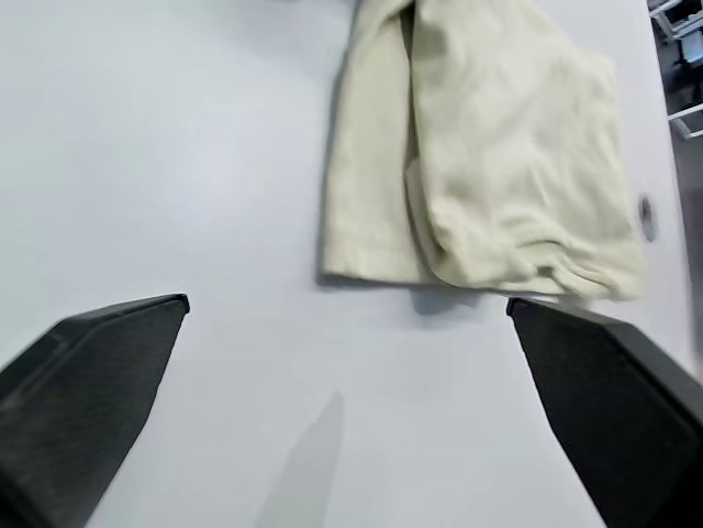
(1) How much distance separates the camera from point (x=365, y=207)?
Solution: 15.3 cm.
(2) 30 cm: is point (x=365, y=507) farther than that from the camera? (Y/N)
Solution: N.
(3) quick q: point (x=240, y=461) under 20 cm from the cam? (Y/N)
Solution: Y.
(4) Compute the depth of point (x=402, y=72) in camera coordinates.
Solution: 17.1 cm.
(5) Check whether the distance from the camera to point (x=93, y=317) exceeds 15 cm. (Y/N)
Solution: N.
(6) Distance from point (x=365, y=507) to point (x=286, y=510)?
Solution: 3.7 cm.
